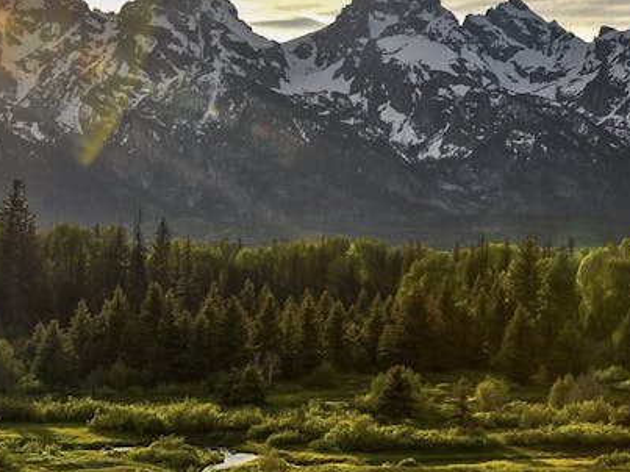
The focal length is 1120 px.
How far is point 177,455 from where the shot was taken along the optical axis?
66.2 metres

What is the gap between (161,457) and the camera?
6663 centimetres

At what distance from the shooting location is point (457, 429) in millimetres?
80163

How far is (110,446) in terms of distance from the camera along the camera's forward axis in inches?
2898

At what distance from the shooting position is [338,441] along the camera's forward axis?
7357 cm

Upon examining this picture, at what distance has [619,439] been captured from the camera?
76.3 meters

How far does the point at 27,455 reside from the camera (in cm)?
6632

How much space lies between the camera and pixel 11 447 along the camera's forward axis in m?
69.4

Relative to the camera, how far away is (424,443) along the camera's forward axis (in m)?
74.2
